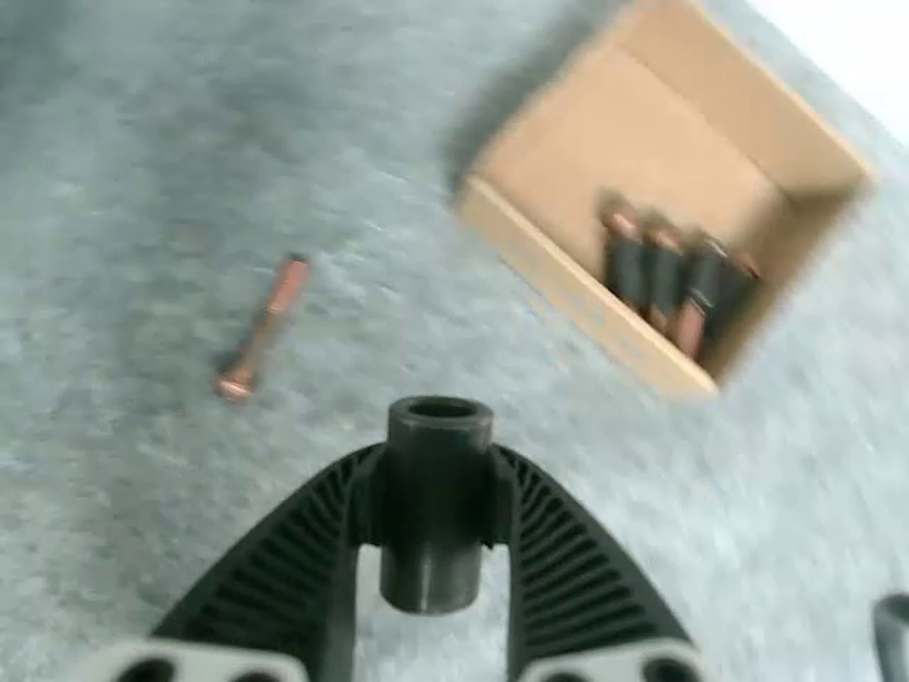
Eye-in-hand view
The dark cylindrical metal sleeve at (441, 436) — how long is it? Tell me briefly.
Around 0.041 metres long.
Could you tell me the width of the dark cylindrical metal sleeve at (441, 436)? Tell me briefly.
Best guess: 0.018 metres.
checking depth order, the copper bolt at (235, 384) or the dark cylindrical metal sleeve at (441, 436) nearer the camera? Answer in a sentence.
Pretty sure it's the dark cylindrical metal sleeve.
